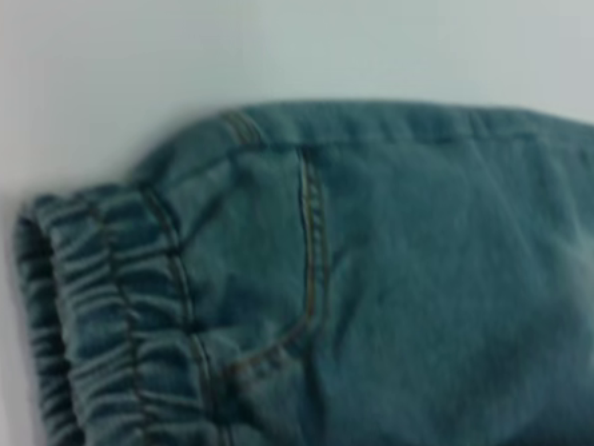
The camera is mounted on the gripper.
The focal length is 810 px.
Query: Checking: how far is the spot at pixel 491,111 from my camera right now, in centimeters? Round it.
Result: About 41 centimeters
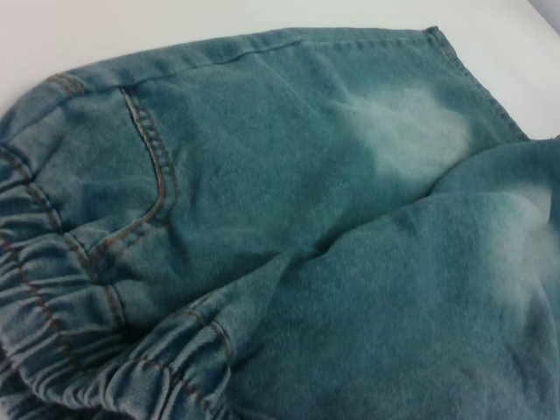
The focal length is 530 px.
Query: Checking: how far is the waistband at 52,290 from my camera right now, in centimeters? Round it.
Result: About 20 centimeters
